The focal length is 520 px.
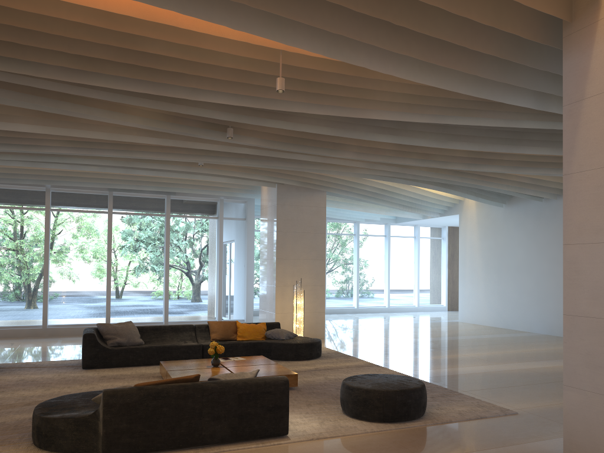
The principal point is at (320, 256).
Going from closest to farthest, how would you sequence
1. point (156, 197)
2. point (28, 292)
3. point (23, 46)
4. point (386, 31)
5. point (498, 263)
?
point (386, 31) → point (23, 46) → point (28, 292) → point (156, 197) → point (498, 263)

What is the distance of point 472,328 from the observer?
15085mm

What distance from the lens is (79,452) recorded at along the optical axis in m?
4.49

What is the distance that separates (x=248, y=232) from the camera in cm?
1425

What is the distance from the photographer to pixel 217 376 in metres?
5.02

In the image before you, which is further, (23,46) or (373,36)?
(23,46)

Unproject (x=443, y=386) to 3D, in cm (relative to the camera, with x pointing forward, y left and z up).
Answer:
(739, -175, -183)

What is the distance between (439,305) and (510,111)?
15621mm

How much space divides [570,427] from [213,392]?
125 inches

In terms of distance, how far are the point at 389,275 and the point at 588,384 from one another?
16.1m

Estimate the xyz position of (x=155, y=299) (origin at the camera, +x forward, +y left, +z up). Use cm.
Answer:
(1345, 424, -110)

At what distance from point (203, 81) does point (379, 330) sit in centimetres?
995

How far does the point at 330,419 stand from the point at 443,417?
126 centimetres

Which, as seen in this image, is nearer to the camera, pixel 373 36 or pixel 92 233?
pixel 373 36

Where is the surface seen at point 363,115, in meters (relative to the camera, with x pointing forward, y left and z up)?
(6.43, -0.53, 1.74)

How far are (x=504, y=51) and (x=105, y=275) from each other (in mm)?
10962

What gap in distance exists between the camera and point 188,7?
12.7ft

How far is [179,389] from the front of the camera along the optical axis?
462 centimetres

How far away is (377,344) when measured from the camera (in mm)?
11591

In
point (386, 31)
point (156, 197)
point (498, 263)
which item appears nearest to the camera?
point (386, 31)

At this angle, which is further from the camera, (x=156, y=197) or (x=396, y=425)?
(x=156, y=197)

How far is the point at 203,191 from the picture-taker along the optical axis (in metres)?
13.1

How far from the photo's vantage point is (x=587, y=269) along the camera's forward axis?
4450mm
